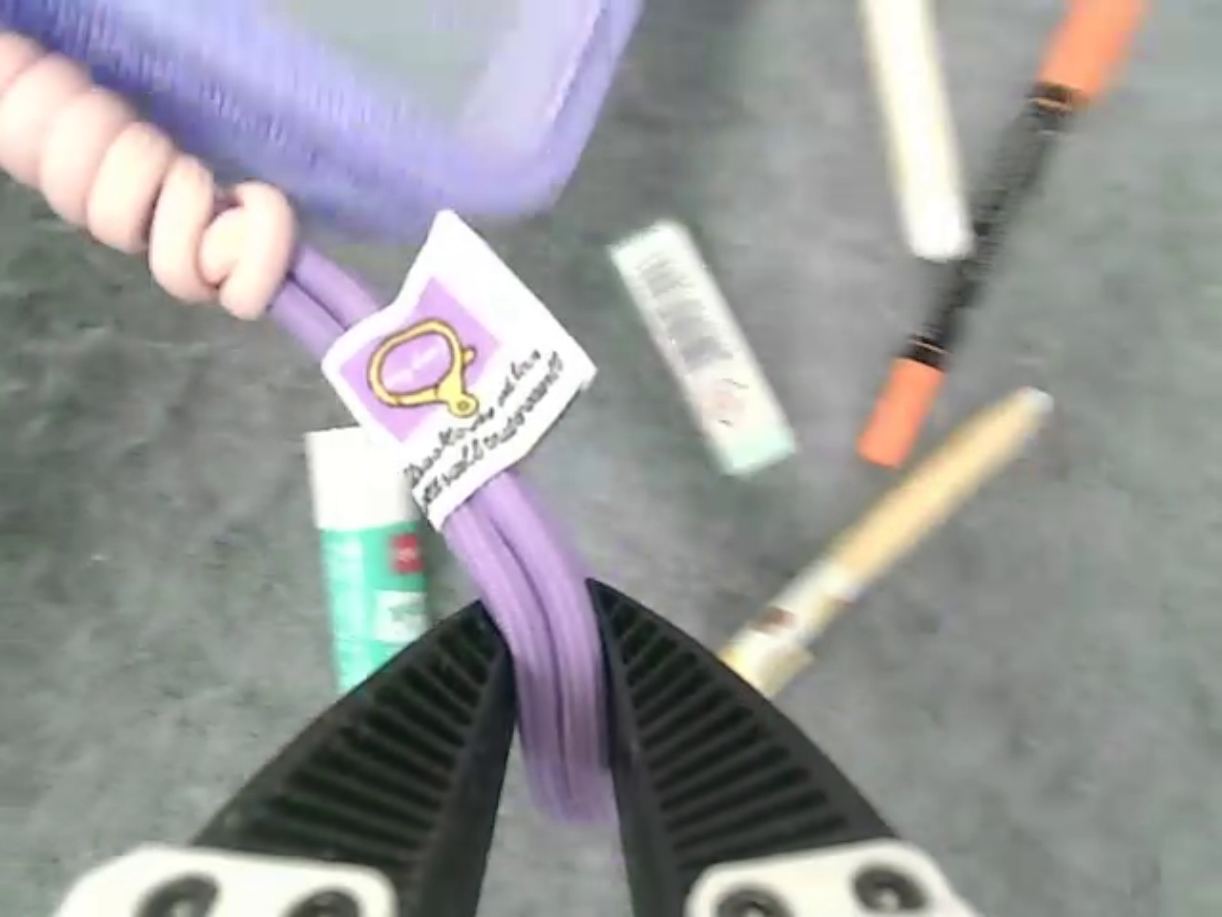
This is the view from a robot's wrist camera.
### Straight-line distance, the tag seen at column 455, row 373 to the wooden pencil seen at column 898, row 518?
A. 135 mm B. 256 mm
A. 135 mm

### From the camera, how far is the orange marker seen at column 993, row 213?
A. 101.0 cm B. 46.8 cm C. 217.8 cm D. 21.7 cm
D. 21.7 cm

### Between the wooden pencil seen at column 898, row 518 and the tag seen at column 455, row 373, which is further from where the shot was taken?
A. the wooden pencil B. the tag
A. the wooden pencil

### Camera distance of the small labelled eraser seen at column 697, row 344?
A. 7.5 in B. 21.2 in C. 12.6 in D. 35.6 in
A. 7.5 in

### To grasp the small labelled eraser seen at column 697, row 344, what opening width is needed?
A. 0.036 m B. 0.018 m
B. 0.018 m

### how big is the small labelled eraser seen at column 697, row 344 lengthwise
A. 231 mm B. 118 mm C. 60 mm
C. 60 mm

